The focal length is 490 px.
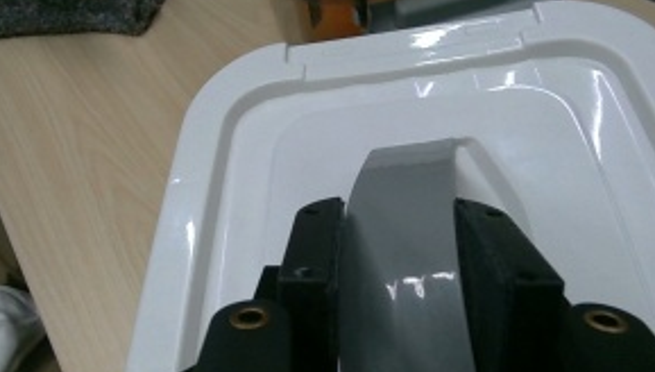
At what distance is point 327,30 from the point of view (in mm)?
236

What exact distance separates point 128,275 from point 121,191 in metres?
0.066

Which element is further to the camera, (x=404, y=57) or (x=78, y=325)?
(x=78, y=325)

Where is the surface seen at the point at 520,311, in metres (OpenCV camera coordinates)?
(0.027, 0.018, 0.068)

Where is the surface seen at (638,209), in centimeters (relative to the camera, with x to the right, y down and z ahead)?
(7.8, 0.6, 12.0)

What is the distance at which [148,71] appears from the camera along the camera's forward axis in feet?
1.330

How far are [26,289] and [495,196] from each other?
1.361 ft

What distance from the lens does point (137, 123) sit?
0.368 meters

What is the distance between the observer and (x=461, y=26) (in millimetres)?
186

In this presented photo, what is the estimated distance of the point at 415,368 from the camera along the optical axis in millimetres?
75

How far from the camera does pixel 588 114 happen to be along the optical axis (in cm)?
15.6

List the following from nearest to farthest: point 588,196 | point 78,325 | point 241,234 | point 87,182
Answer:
1. point 588,196
2. point 241,234
3. point 78,325
4. point 87,182

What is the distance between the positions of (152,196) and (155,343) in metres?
0.214

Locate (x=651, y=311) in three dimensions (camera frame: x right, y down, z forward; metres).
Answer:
(0.071, 0.027, 0.103)

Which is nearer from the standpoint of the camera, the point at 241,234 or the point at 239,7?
the point at 241,234

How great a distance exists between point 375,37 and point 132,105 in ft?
0.833

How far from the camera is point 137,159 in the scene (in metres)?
0.344

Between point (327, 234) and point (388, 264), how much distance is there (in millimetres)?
12

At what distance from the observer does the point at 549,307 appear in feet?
0.220

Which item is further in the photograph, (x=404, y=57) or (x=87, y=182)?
(x=87, y=182)

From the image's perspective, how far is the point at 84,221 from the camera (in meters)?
0.315

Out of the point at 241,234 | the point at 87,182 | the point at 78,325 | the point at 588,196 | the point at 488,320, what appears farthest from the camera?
the point at 87,182

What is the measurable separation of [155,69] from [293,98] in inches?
10.44
